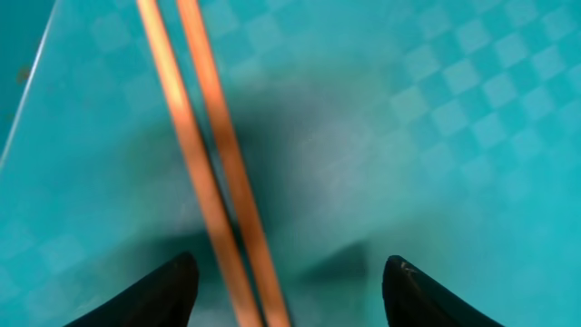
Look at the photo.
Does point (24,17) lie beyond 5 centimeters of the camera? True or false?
true
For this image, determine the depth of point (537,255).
About 12.3 centimeters.
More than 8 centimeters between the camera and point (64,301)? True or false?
true
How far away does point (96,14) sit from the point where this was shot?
Around 10.7 centimeters.
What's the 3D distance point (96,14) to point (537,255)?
19.9 centimeters or so.
